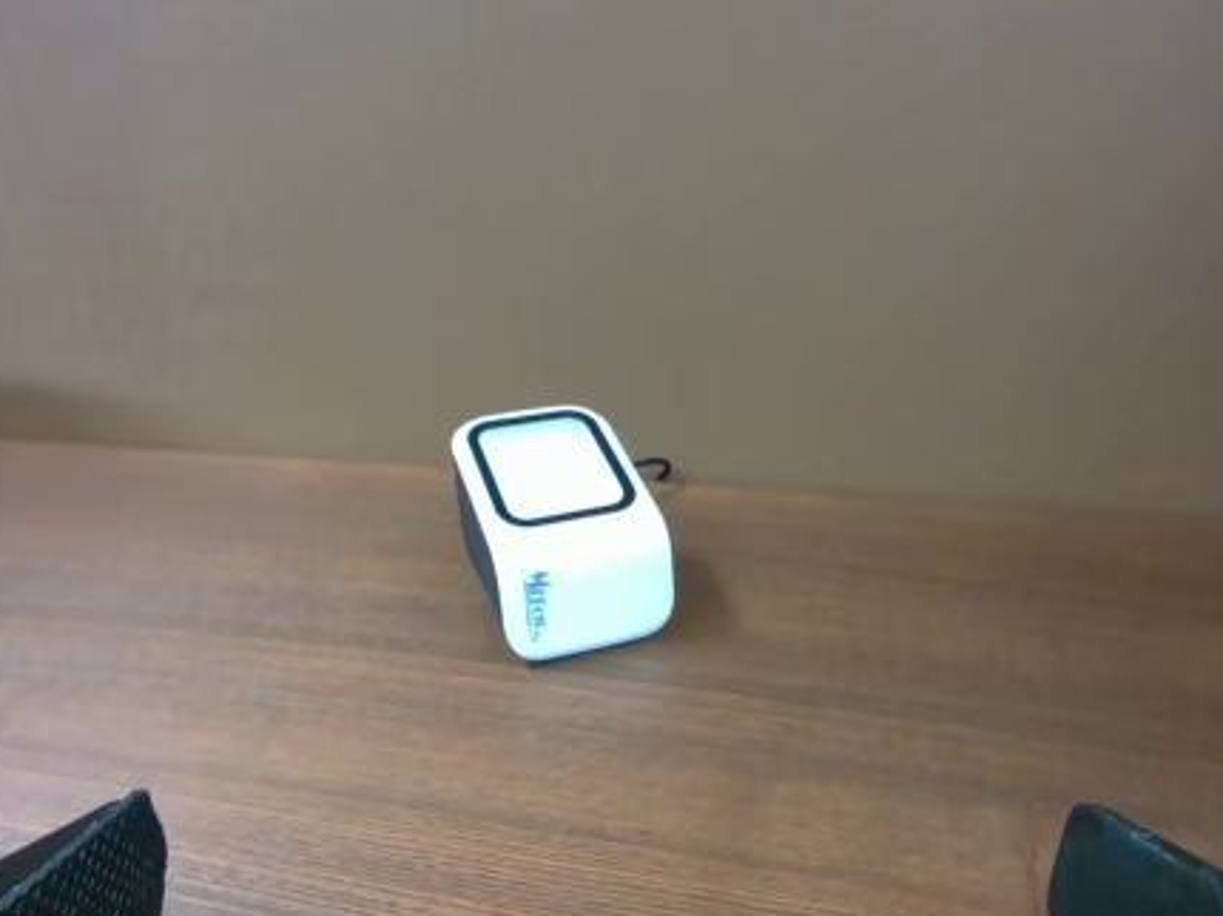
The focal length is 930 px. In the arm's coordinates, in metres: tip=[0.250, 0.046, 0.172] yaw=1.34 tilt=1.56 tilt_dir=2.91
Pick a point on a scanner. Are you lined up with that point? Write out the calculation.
Scanner: at (558, 533)
Going straight down, the gripper lands: below the picture
Gap right in the picture ≈ -0.026 m
Gap up in the picture ≈ 0.324 m
Picture right, in the arm's axes = (cos(yaw), sin(yaw)) = (cos(1.34), sin(1.34)) = (0.229, 0.973)
Picture up, in the arm's axes = (-sin(yaw), cos(yaw)) = (-0.973, 0.229)
Move = gap right × picture right + gap up × picture up = -0.026 × (0.229, 0.973) + 0.324 × (-0.973, 0.229) = (-0.321, 0.049) m
Goal = tip + move = (0.250, 0.046) + (-0.321, 0.049) = (-0.071, 0.095) m
Distance to move = √((-0.321)² + 0.049²) = 0.325 m
Lined up (within 0.02 m)? 0.325 ≥ 0.02, so no
